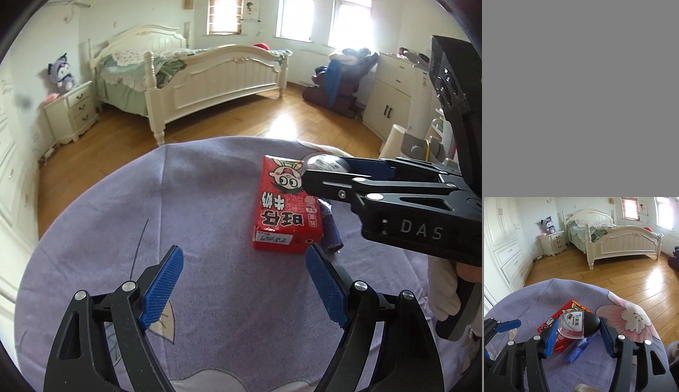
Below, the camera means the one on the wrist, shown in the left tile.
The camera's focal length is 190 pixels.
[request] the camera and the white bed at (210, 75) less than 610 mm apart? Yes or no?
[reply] no
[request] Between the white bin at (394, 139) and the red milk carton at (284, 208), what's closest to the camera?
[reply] the red milk carton
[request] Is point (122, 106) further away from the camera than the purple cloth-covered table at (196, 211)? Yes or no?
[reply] yes
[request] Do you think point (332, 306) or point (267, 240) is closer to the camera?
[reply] point (332, 306)
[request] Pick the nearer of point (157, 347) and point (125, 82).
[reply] point (157, 347)
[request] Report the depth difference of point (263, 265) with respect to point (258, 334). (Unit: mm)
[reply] approximately 35 mm
